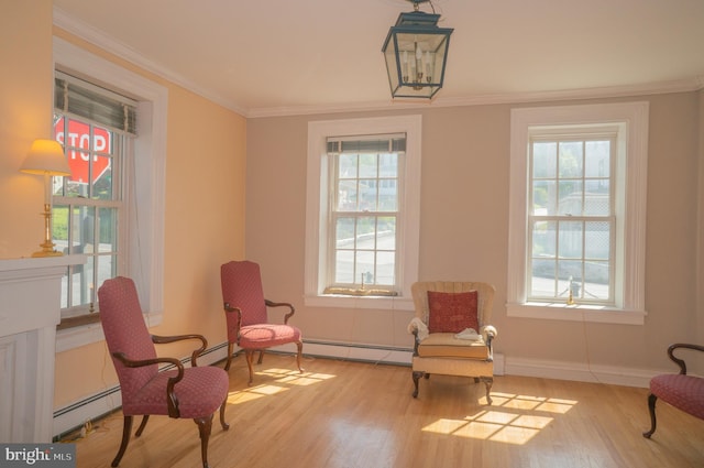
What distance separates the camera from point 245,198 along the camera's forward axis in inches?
217

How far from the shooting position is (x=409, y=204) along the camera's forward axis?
16.2 ft

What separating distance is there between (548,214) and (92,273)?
4473mm

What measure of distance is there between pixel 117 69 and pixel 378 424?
351 centimetres

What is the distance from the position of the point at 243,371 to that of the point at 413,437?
2.17 meters

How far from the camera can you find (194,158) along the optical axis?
178 inches

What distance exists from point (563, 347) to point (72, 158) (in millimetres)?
4868

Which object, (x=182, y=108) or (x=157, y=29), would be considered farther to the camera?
(x=182, y=108)

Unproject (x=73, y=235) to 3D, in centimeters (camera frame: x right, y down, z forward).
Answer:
(-217, 1, 340)

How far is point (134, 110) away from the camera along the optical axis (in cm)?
390

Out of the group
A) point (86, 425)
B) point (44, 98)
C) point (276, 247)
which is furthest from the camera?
point (276, 247)

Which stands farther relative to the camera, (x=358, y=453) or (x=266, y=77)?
(x=266, y=77)

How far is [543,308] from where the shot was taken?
458cm

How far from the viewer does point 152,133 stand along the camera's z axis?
393 cm

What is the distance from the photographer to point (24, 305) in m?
2.41

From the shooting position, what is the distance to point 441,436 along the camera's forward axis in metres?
3.21

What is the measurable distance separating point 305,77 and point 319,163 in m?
1.21

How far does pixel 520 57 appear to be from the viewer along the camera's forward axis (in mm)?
3686

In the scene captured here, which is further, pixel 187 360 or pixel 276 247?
pixel 276 247

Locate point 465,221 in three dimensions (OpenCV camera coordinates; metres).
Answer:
(1.25, -0.13, 4.80)

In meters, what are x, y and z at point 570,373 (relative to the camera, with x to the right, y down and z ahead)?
(2.25, 1.44, 4.51)

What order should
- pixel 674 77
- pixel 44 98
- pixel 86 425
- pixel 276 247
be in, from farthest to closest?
pixel 276 247
pixel 674 77
pixel 86 425
pixel 44 98

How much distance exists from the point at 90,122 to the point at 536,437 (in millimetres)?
4164
